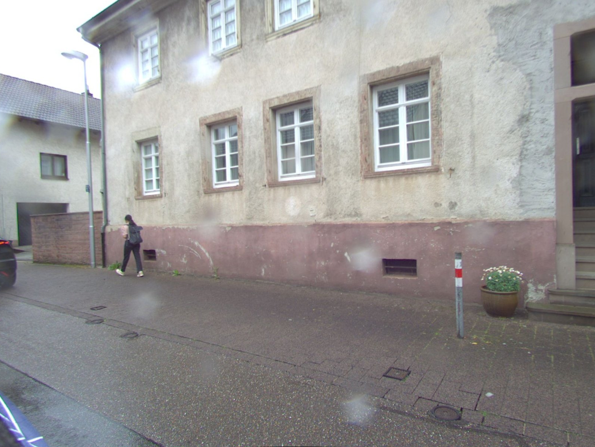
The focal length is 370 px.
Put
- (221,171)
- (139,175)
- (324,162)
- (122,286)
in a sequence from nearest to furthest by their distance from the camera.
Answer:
1. (324,162)
2. (122,286)
3. (221,171)
4. (139,175)

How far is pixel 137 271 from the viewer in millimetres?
9469

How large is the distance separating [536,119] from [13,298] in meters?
9.69

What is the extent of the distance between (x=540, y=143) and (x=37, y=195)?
21.8m

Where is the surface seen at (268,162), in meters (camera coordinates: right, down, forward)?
(-0.59, -1.19, 7.56)

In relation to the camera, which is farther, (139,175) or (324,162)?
(139,175)

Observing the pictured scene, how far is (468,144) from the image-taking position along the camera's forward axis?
17.7ft

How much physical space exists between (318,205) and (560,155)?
12.3ft

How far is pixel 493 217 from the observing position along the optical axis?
16.2 feet

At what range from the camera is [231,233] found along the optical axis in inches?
320

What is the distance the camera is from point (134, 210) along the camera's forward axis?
10387 millimetres

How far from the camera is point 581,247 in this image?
473cm

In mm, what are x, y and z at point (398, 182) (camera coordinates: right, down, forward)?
(1635, -650, 6017)

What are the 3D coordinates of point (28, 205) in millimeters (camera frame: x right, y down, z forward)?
(-13738, -877, 18985)

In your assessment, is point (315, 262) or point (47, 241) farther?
point (47, 241)

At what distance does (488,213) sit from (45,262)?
1403 cm

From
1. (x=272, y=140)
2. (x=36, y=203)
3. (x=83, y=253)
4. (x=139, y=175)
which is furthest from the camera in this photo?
(x=36, y=203)

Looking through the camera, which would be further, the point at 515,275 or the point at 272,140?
the point at 272,140

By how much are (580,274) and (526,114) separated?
2142 millimetres

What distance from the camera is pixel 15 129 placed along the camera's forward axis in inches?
722

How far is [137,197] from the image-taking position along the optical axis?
10262mm

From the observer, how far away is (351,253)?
21.3ft

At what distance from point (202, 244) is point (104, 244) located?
437 cm
